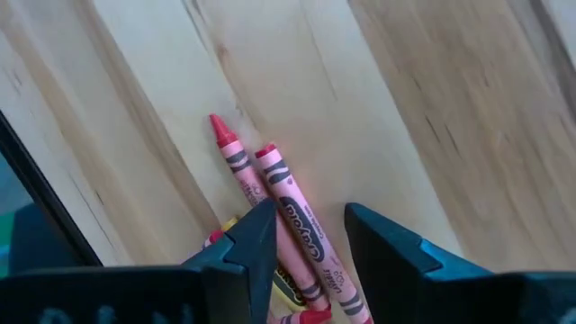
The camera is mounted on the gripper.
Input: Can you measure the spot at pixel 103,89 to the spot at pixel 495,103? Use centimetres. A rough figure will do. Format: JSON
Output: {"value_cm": 12}
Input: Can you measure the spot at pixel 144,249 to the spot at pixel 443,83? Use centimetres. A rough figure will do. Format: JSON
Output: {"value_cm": 12}
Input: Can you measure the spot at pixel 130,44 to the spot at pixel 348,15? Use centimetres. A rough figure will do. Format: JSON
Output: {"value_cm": 7}
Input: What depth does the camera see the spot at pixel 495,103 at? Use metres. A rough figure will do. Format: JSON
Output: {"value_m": 0.07}
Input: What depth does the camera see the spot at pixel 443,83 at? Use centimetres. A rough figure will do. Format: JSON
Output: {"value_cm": 7}
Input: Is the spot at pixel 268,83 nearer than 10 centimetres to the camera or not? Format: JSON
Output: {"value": true}
